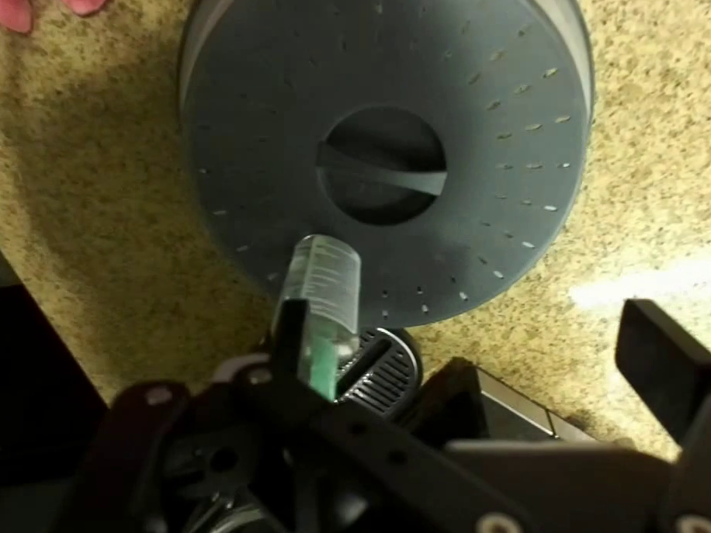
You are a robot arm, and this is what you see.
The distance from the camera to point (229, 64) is 275mm.
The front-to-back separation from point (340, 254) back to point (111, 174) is 90mm.
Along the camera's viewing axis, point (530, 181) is 296mm out.
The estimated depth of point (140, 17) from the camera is 344mm.
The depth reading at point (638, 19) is 331mm.
